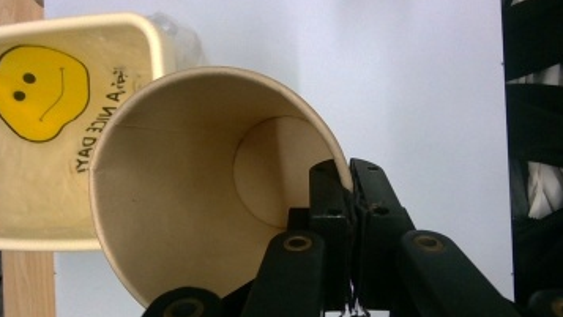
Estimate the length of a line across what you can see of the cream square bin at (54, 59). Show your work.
Physical span: about 15.8 cm
Edges: (76, 18), (76, 249)
Span in the image = 249 - 18 = 231 px
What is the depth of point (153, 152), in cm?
12.0
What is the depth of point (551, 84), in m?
0.317
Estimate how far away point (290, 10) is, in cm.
35.9
